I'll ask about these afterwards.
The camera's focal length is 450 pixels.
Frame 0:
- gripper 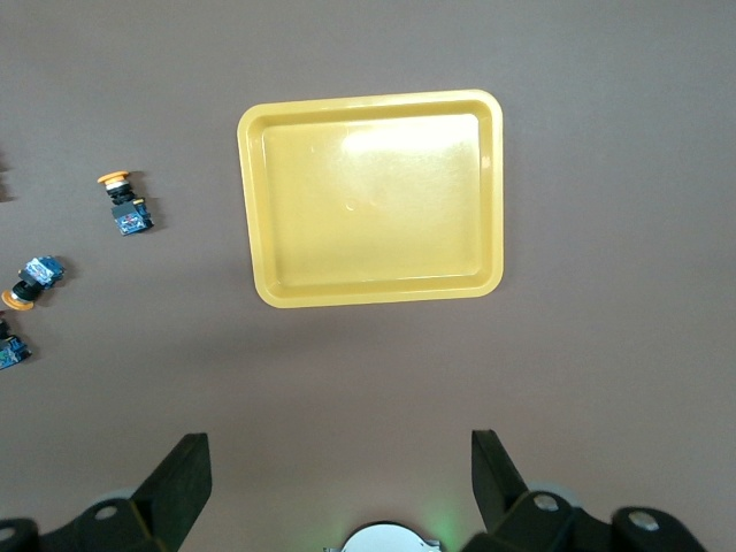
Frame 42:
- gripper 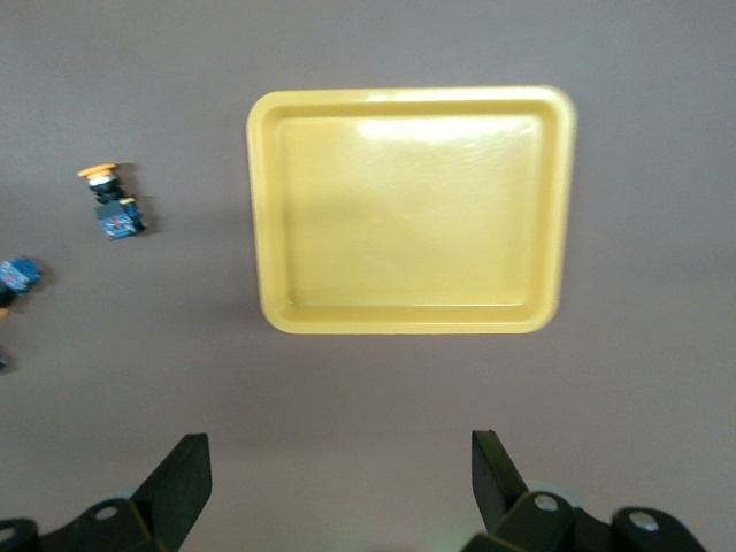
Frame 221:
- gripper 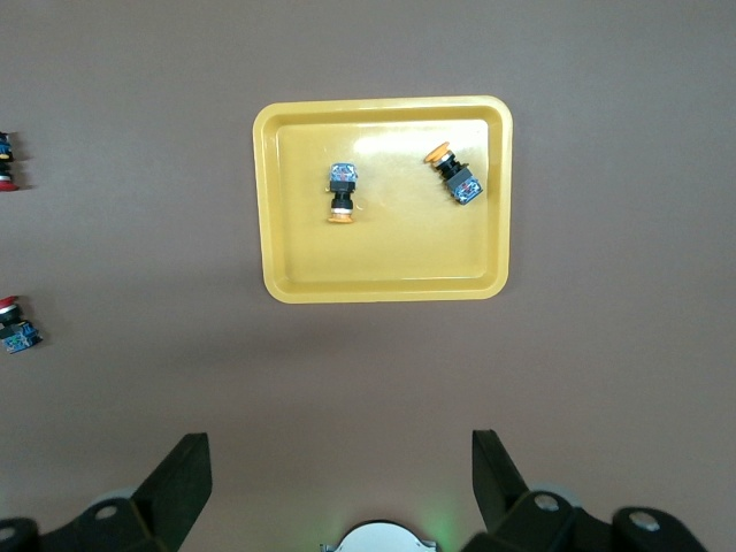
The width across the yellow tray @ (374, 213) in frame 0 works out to 0.33 metres.
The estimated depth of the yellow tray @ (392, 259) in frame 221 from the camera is 0.63 metres.
